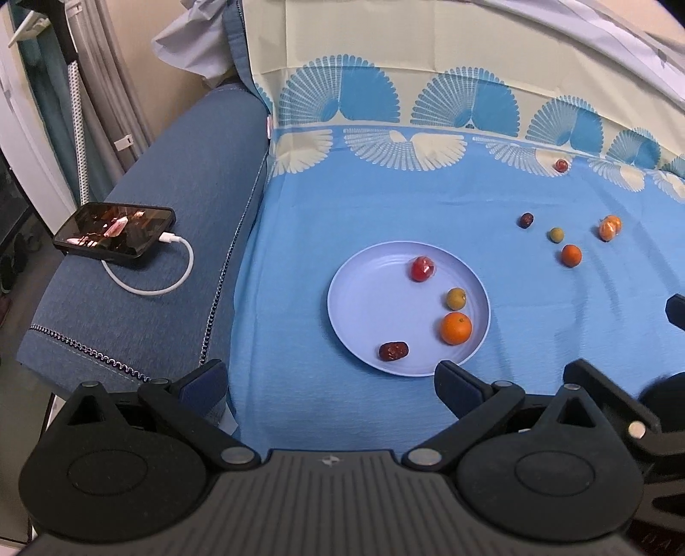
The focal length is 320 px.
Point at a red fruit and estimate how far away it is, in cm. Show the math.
Position in the image: (422, 267)
Endpoints: (412, 279), (430, 260)
Apparent size = sqrt((430 - 412)**2 + (279 - 260)**2) = 26 px
Real size ~ 3.5 cm
Depth = focal length * real size / apparent size = 320 * 3.5 / 26 = 43.1 cm
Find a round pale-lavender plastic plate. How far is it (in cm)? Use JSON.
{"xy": [376, 306], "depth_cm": 39.0}
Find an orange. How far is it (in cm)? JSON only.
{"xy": [455, 327], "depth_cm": 33.8}
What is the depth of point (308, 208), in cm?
53.2
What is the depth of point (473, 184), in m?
0.541
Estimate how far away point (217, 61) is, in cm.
56.5
